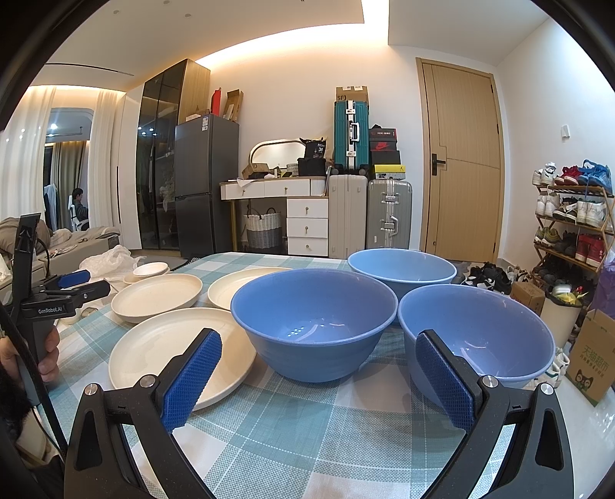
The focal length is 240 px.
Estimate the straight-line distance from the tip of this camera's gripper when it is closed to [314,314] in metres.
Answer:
0.194

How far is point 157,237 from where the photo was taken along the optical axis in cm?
262.8

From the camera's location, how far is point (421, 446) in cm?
14.8

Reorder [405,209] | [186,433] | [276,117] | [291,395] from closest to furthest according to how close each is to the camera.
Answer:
[186,433], [291,395], [405,209], [276,117]

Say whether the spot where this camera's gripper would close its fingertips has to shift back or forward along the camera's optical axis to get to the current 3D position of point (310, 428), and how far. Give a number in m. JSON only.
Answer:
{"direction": "forward", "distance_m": 0.050}

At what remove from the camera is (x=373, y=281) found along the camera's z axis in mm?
289

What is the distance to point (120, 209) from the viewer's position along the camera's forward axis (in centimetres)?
256.4

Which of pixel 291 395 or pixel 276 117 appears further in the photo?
pixel 276 117

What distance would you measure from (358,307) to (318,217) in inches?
72.83

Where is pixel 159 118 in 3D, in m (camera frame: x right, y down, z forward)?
(-2.115, -1.943, 2.125)

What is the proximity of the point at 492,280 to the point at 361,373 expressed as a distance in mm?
2013

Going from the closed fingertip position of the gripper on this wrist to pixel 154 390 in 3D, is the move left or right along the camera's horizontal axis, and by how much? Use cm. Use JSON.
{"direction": "left", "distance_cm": 5.6}

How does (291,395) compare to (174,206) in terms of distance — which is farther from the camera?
(174,206)

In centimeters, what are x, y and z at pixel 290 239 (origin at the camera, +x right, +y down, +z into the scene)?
(-27.2, -24.4, 220.5)

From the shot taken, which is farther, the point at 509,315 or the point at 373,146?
the point at 373,146

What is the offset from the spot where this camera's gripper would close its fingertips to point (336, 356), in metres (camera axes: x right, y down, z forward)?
(0.014, 0.038, 0.053)

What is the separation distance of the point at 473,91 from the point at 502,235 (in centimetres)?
191.4

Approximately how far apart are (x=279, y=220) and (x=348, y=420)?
2.262 metres

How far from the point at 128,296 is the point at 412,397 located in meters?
0.574

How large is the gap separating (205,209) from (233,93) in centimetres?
155.5

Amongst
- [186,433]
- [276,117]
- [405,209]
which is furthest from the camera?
[276,117]

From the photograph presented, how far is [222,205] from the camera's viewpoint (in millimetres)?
2331

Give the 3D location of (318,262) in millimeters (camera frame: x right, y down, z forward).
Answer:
(-2, -8, 683)

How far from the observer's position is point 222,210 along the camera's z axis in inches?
92.43

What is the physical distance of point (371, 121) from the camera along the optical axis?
221.4cm

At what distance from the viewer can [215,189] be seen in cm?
220.7

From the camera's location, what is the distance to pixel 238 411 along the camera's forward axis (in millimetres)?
191
